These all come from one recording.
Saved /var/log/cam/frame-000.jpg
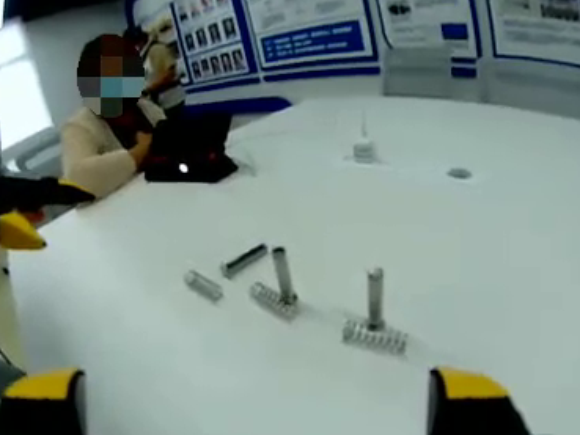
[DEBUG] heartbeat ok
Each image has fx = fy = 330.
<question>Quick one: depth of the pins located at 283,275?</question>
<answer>about 0.28 m</answer>
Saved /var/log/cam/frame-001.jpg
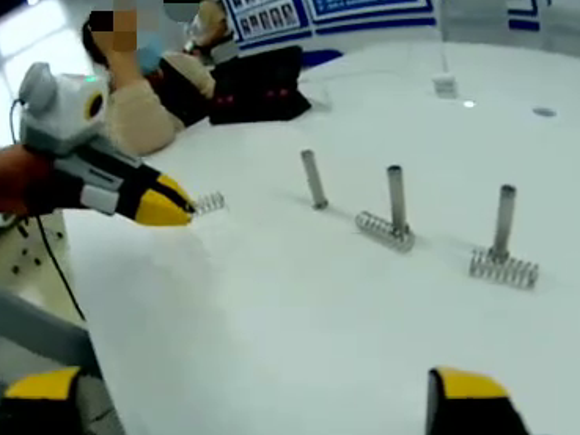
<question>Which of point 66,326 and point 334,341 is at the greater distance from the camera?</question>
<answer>point 66,326</answer>
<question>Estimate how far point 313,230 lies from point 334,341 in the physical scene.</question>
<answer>about 0.12 m</answer>
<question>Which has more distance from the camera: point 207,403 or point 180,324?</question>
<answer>point 180,324</answer>
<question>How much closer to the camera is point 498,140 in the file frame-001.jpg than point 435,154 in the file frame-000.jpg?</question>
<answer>0.22 m</answer>
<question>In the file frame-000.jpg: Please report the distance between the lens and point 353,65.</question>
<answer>about 2.27 m</answer>
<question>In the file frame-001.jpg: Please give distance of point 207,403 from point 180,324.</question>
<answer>about 0.08 m</answer>
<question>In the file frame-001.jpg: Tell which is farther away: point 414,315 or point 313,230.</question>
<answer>point 313,230</answer>
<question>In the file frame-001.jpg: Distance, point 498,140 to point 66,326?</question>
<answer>about 0.51 m</answer>
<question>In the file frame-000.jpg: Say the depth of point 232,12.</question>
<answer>about 2.64 m</answer>
